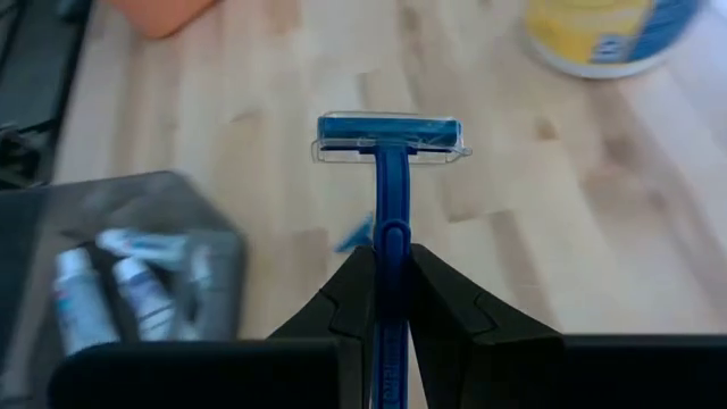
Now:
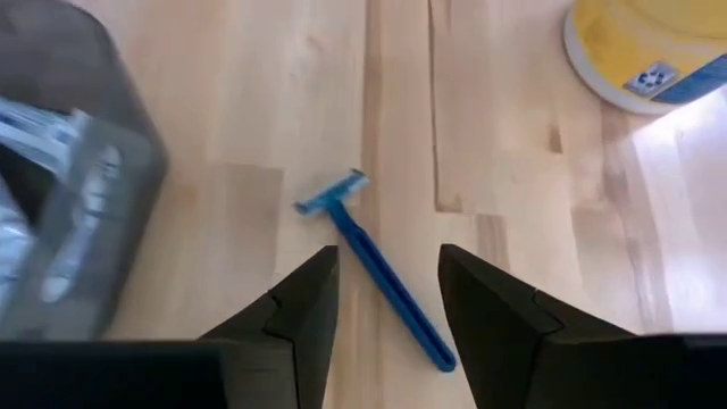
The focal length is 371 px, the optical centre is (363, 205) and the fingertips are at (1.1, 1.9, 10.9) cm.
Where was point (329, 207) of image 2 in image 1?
[362, 244]
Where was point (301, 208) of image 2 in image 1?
[340, 250]
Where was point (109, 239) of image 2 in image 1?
[219, 305]
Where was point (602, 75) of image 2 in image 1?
[568, 61]
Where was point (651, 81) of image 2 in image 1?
[610, 49]
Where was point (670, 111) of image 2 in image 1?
[654, 63]
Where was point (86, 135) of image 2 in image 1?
[194, 242]
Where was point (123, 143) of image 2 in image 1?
[218, 241]
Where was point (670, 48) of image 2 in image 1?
[601, 21]
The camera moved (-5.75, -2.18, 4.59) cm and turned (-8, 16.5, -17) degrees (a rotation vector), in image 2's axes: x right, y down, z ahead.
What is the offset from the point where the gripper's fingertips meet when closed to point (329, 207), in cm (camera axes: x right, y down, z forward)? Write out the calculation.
Match in image 1: (362, 244)
Lens distortion: small
Corrected for the turn = (362, 244) rotated by (8, -16.5, 17) degrees = (249, 175)
Shift in x = 249 − 329 = -80 px
Pixels from centre = 249 − 363 = -114 px
Depth = (focal length × move right − pixels from centre × move ahead) ÷ shift = (371 × (-5.75) − (-114) × 4.59) ÷ (-80) = (-2133.25 − (-523.26)) ÷ (-80) = -1609.99 ÷ (-80) = 20.1 cm
Right of the camera = (x − centre x) × depth ÷ focal length = (329 − 363) × 20.1 ÷ 371 = -1.8 cm
Down from the camera = (y − centre y) × depth ÷ focal length = (207 − 205) × 20.1 ÷ 371 = 0.1 cm
From the fingertips = (right, down, depth) − fingertips = (-1.8, 0.1, 20.1) − (1.1, 1.9, 10.9) = (-2.9, -1.8, 9.2) cm
Between the fingers? no
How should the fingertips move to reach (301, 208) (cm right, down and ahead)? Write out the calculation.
Match in image 1: (340, 250)
Lens distortion: small
Corrected for the turn = (340, 250) rotated by (8, -16.5, 17) degrees = (224, 174)
Shift in x = 224 − 301 = -77 px
Pixels from centre = 224 − 363 = -139 px
Depth = (focal length × move right − pixels from centre × move ahead) ÷ shift = (371 × (-5.75) − (-139) × 4.59) ÷ (-77) = (-2133.25 − (-638.01)) ÷ (-77) = -1495.24 ÷ (-77) = 19.4 cm
Right of the camera = (x − centre x) × depth ÷ focal length = (301 − 363) × 19.4 ÷ 371 = -3.2 cm
Down from the camera = (y − centre y) × depth ÷ focal length = (208 − 205) × 19.4 ÷ 371 = 0.2 cm
From the fingertips = (right, down, depth) − fingertips = (-3.2, 0.2, 19.4) − (1.1, 1.9, 10.9) = (-4.3, -1.7, 8.5) cm
Between the fingers? no
